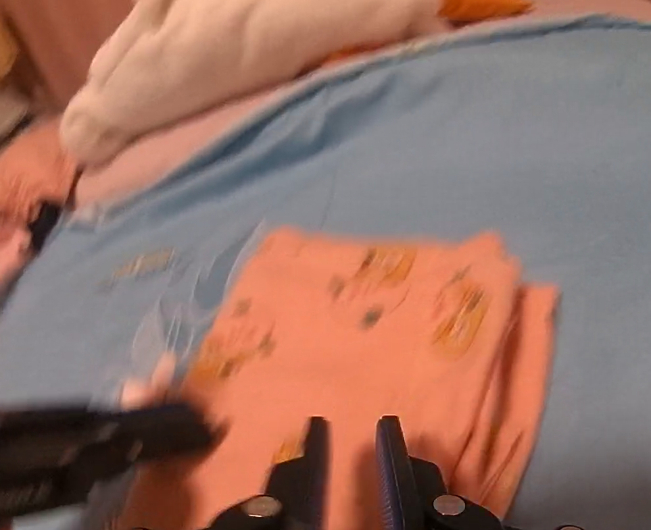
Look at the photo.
- Locate the white plush toy and estimate the distance from the camera (millimetres). It may not be in the frame, in which case answer "null".
- x=254, y=24, 399 mm
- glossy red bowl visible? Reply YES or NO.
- NO.
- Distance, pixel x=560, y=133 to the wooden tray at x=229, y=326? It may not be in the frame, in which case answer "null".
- null
